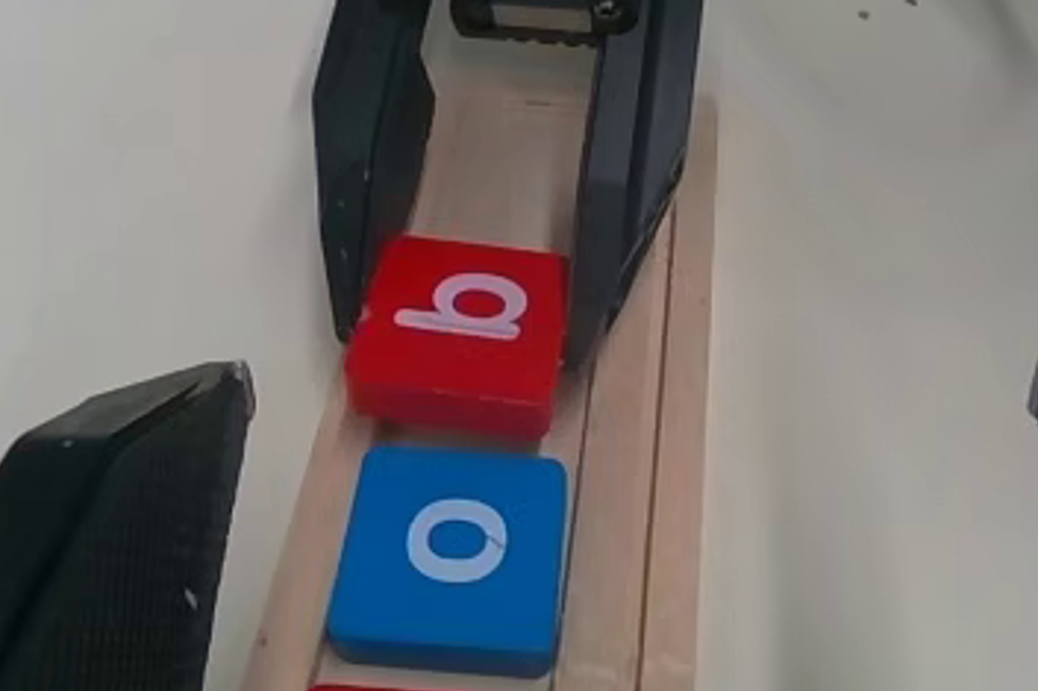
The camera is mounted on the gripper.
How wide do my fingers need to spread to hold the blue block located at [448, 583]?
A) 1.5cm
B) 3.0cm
B
